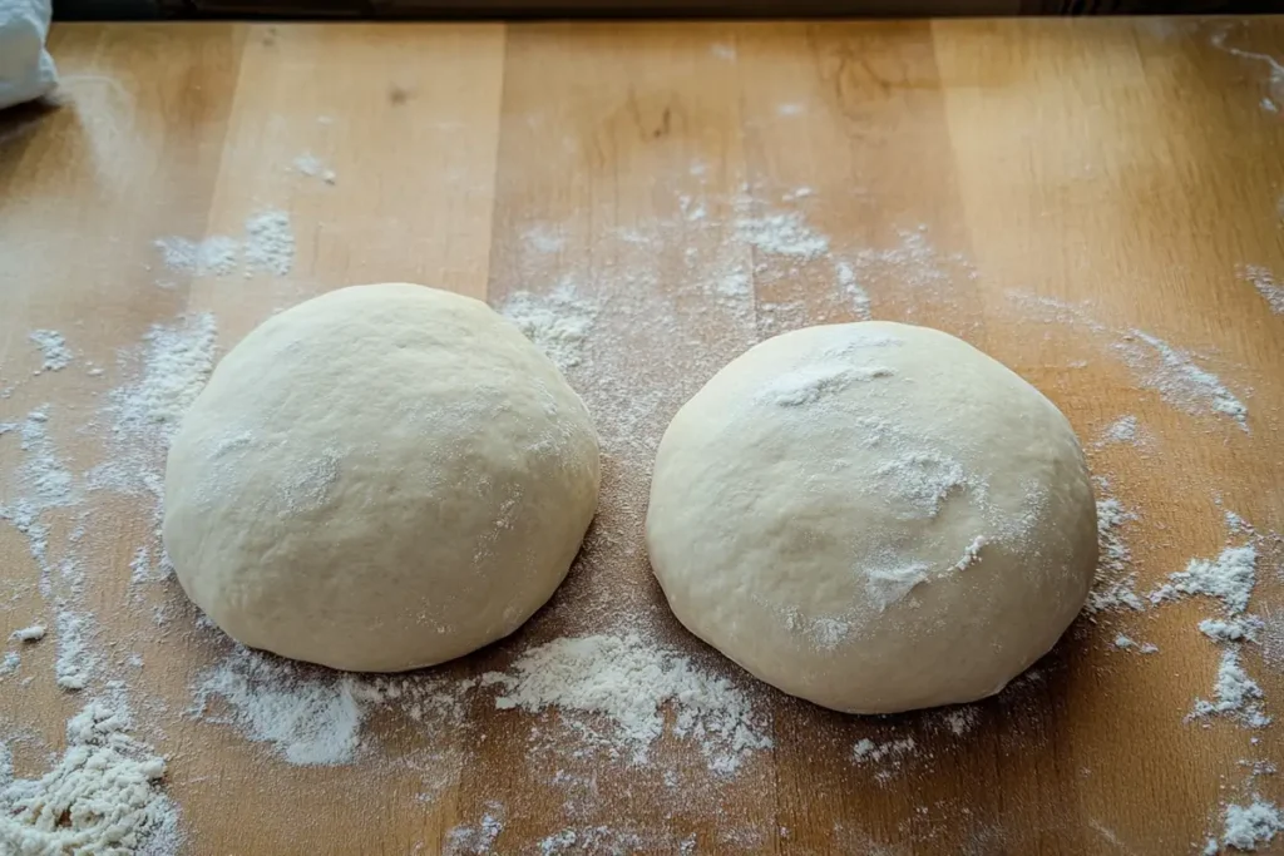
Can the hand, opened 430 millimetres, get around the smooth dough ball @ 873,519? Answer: yes
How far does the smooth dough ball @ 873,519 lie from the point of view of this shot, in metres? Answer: Around 0.699 metres.
